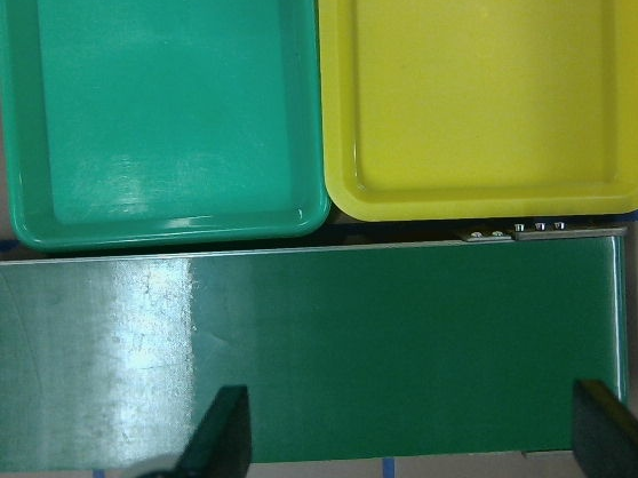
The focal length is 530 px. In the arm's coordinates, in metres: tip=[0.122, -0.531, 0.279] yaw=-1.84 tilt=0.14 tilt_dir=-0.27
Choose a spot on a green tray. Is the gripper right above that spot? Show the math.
Green tray: at (161, 82)
Where the gripper would land: (387, 295)
Offset right in the image ≈ -0.179 m
Offset up in the image ≈ 0.171 m
Image right, in the arm's axes = (cos(yaw), sin(yaw)) = (cos(-1.84), sin(-1.84)) = (-0.266, -0.964)
Image up, in the arm's axes = (-sin(yaw), cos(yaw)) = (0.964, -0.266)
Move = offset right × image right + offset up × image up = -0.179 × (-0.266, -0.964) + 0.171 × (0.964, -0.266) = (0.212, 0.127) m
Goal = tip + move = (0.122, -0.531) + (0.212, 0.127) = (0.334, -0.404) m
Length of the move = √(0.212² + 0.127²) = 0.247 m
Lined up (within 0.02 m)? 0.247 ≥ 0.02, so no
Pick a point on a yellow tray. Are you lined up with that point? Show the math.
Yellow tray: at (492, 57)
Where the gripper would land: (387, 295)
Offset right in the image ≈ 0.091 m
Offset up in the image ≈ 0.184 m
Image right, in the arm's axes = (cos(yaw), sin(yaw)) = (cos(-1.84), sin(-1.84)) = (-0.266, -0.964)
Image up, in the arm's axes = (-sin(yaw), cos(yaw)) = (0.964, -0.266)
Move = offset right × image right + offset up × image up = 0.091 × (-0.266, -0.964) + 0.184 × (0.964, -0.266) = (0.153, -0.137) m
Goal = tip + move = (0.122, -0.531) + (0.153, -0.137) = (0.275, -0.668) m
Length of the move = √(0.153² + (-0.137)²) = 0.205 m
Lined up (within 0.02 m)? 0.205 ≥ 0.02, so no
